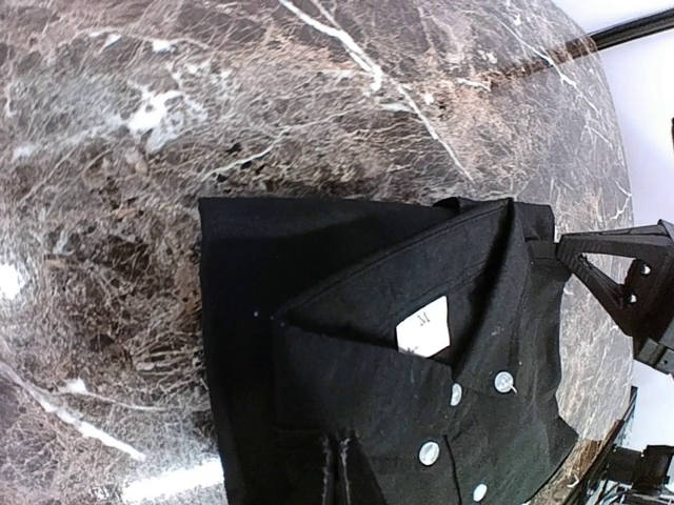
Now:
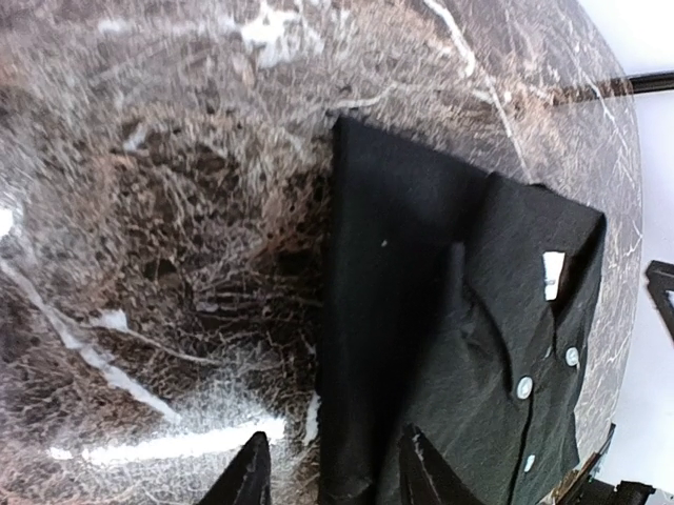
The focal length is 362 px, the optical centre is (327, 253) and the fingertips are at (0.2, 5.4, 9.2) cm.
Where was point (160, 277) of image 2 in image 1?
[103, 348]
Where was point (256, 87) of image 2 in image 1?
[149, 174]
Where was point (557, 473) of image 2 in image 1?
[546, 468]
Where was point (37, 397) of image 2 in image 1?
[32, 451]
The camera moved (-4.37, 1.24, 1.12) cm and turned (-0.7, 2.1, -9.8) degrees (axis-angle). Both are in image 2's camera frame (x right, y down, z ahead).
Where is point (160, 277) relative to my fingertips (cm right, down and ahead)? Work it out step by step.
Match in image 1: (103, 348)
Lens distortion: too large to triangulate
Depth by eye: about 10.2 cm
Right of the camera: about -5.1 cm
Down from the camera: about 0.7 cm
Offset = (right, down, depth) - fingertips = (-5.1, 0.7, 10.2) - (0.2, 5.4, 9.2) = (-5.3, -4.7, 1.0) cm
Between the fingers? no
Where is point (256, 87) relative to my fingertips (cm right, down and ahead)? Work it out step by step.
Match in image 1: (149, 174)
Lens distortion: too large to triangulate
Depth by eye: about 11.4 cm
Right of the camera: about -2.5 cm
Down from the camera: about -5.7 cm
Offset = (right, down, depth) - fingertips = (-2.5, -5.7, 11.4) - (0.2, 5.4, 9.2) = (-2.7, -11.1, 2.2) cm
Between the fingers? no
